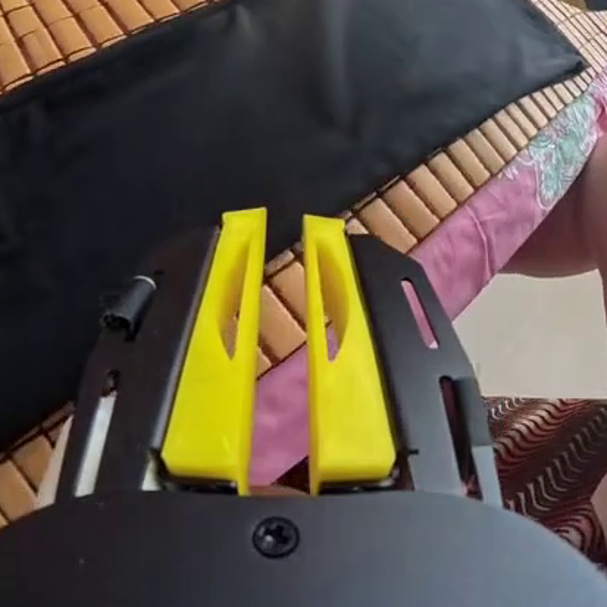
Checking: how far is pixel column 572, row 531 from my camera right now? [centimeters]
33.6 centimeters
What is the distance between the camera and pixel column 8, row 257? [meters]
0.217 meters
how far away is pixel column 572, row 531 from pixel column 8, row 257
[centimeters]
52.6 centimeters
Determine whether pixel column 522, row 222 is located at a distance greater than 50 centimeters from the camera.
no
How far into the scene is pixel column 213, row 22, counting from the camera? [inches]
11.2 inches
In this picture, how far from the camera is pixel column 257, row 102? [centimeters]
28.3 centimeters
